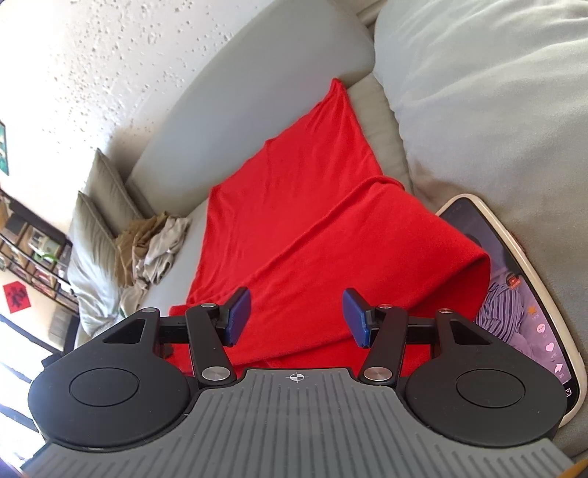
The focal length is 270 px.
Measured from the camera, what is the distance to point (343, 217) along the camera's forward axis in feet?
0.816

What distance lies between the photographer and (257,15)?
0.450 metres

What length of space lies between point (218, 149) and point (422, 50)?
0.544 m

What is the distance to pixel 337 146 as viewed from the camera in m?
0.359

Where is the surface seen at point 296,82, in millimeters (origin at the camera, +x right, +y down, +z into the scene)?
(-10, -307, 501)

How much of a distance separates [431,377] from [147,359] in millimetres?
72

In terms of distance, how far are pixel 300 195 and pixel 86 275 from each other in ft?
4.090

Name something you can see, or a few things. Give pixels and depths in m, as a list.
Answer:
- lit phone [529,301]: 0.101 m
- red garment [294,205]: 0.363 m
- cushion [495,110]: 0.139 m

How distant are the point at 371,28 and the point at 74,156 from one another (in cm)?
126.2

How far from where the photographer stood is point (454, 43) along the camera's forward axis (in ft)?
0.609

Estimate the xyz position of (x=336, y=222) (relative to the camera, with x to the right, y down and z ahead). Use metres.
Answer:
(0.033, -0.010, 0.252)

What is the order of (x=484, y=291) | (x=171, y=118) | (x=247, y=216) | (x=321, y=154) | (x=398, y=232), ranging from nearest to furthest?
(x=484, y=291) → (x=398, y=232) → (x=321, y=154) → (x=247, y=216) → (x=171, y=118)

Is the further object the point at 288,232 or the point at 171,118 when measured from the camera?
the point at 171,118

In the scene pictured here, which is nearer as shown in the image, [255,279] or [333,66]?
[255,279]

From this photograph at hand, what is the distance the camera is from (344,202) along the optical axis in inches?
9.81

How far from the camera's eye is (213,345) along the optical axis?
7.1 centimetres

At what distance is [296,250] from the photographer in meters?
0.274

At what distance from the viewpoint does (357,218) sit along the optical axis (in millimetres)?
232
